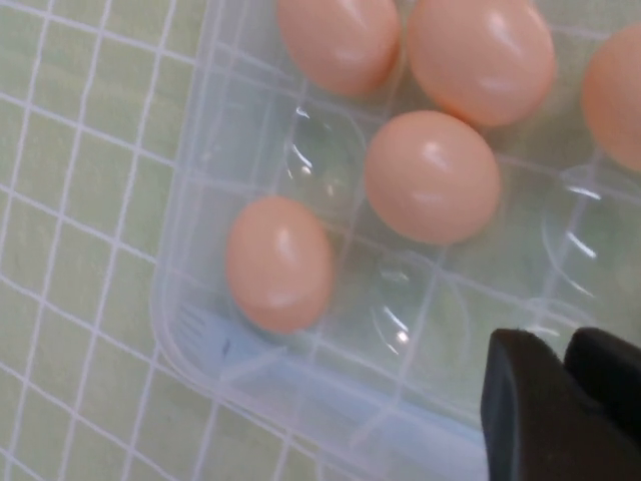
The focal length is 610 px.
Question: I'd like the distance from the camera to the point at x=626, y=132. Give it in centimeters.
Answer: 17.1 cm.

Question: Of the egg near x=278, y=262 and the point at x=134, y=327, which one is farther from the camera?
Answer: The point at x=134, y=327.

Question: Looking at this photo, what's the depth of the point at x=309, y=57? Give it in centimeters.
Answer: 21.6 cm.

